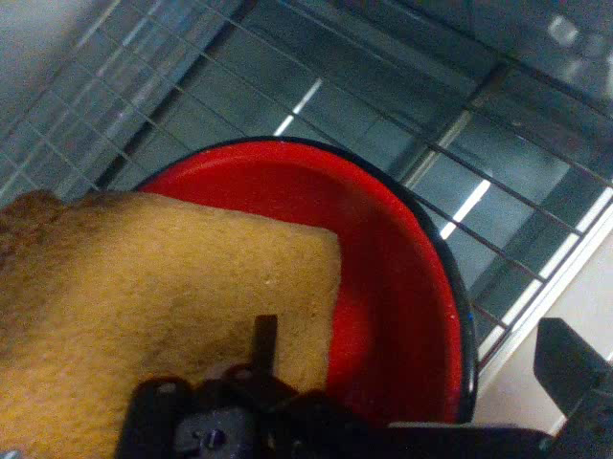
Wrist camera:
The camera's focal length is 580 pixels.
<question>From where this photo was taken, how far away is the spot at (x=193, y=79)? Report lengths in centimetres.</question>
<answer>42.3 centimetres.</answer>
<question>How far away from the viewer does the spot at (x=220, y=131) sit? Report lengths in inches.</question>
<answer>15.9 inches.</answer>
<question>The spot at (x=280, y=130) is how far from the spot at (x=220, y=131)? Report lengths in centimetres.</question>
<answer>4.6 centimetres.</answer>
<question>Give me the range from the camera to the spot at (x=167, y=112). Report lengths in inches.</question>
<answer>16.6 inches.</answer>
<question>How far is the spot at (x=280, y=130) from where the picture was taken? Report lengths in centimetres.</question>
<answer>38.6 centimetres.</answer>
